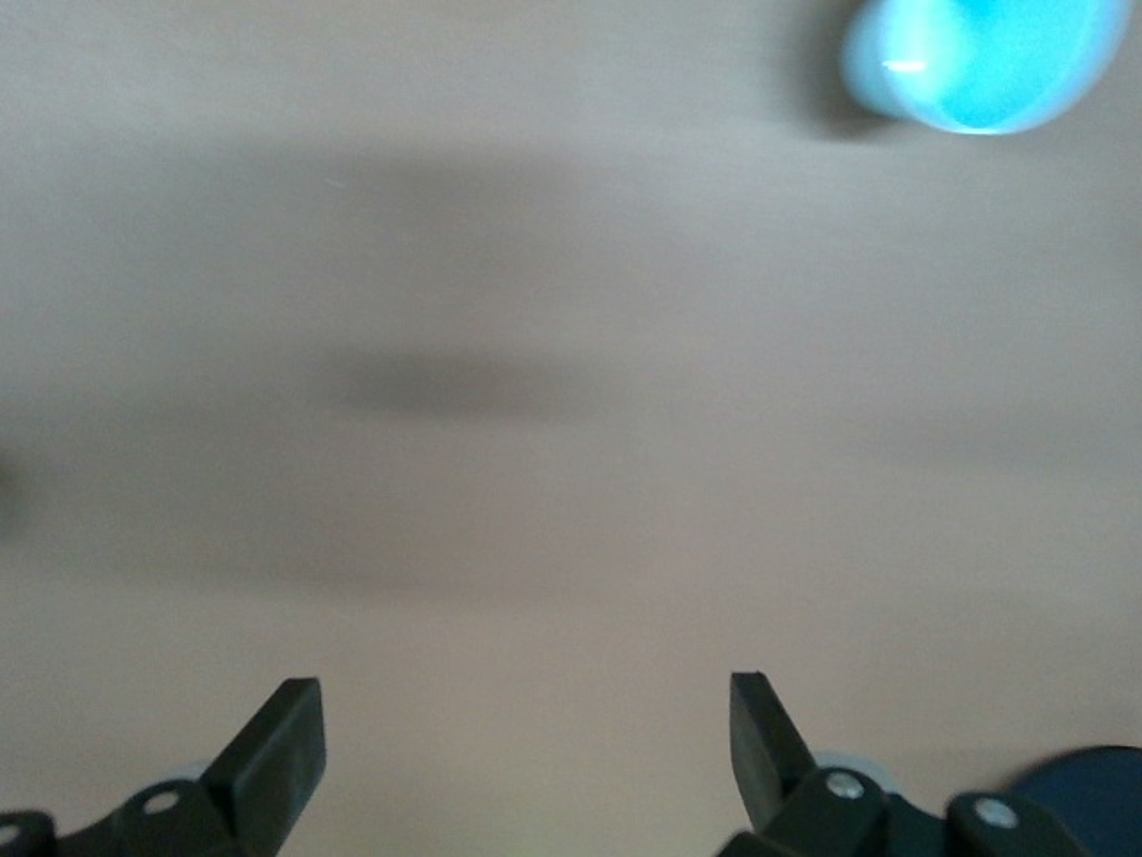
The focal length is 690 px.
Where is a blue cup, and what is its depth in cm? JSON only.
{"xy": [966, 66], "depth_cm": 32.1}
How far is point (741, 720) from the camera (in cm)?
13.8
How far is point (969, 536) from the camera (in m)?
0.427
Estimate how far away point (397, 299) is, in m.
0.382
